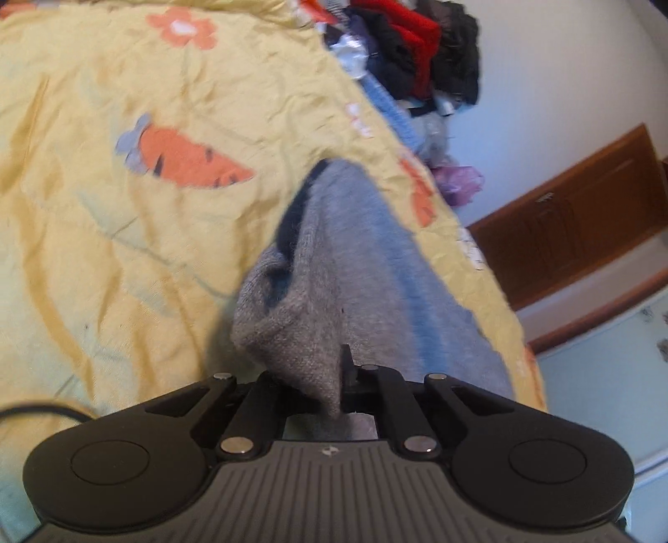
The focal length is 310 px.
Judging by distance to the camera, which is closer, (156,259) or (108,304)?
(108,304)

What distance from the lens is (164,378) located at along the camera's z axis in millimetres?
114

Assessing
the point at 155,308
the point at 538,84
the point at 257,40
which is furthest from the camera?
the point at 538,84

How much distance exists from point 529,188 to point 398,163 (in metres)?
2.073

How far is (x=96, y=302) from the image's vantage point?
0.104 metres

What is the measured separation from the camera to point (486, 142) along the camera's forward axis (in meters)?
1.868

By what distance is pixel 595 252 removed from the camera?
6.096 feet

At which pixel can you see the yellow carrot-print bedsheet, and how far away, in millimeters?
[125, 217], 127 millimeters

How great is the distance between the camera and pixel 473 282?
509 millimetres

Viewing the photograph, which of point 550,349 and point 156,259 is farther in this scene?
point 550,349

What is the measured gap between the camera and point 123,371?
10.2 cm

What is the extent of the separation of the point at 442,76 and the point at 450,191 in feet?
2.462

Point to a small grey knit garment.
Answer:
[351, 267]

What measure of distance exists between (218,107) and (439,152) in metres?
1.802

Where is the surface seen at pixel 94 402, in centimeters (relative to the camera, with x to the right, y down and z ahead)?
(-8.9, 4.7, 8.7)

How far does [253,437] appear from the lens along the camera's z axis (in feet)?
0.204

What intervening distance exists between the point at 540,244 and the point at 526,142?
806 mm

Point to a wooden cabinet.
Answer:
(585, 209)

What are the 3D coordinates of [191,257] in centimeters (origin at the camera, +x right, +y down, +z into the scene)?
(-7.0, -1.0, 14.8)

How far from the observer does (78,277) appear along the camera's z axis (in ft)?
0.330
